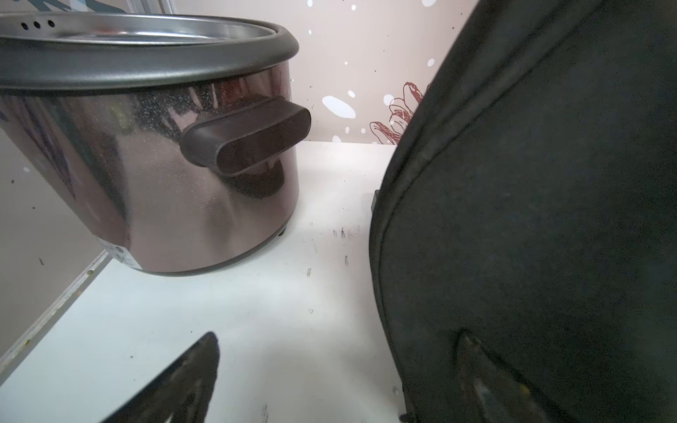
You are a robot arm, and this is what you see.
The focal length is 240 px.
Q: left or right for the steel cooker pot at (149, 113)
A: left
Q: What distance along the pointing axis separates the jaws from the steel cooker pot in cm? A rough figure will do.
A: 7
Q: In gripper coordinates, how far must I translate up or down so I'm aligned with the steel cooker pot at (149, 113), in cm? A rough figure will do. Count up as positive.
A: 7
